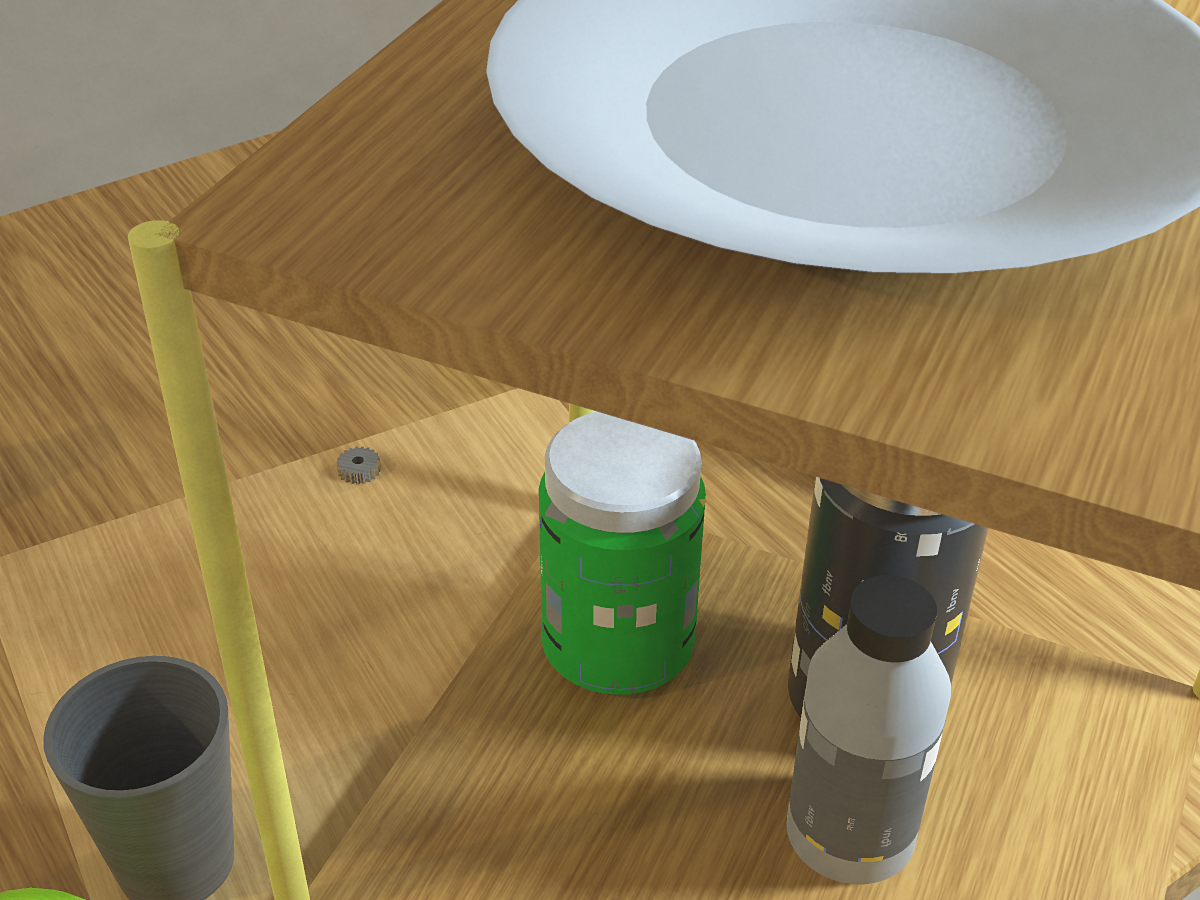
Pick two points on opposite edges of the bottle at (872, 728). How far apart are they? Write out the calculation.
Physical size ≈ 5.0 cm
Edges: (801, 717), (939, 740)
Size in the image = √((939 − 801)² + (740 − 717)²) = 140 px
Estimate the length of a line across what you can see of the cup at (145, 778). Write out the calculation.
Physical size ≈ 6.1 cm
Edges: (60, 782), (230, 775)
Size in the image = √((230 − 60)² + (782 − 775)²) = 170 px
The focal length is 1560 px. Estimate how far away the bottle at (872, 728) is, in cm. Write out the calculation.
Distance from the camera = focal length × physical size ÷ size in the image = 1560 × 5.0 ÷ 140 = 55.7 cm
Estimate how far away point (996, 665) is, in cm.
70.0
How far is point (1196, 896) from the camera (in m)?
1.69
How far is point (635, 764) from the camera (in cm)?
65.6
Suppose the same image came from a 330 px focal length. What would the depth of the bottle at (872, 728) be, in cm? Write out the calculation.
Distance from the camera = focal length × physical size ÷ size in the image = 330 × 5.0 ÷ 140 = 11.8 cm
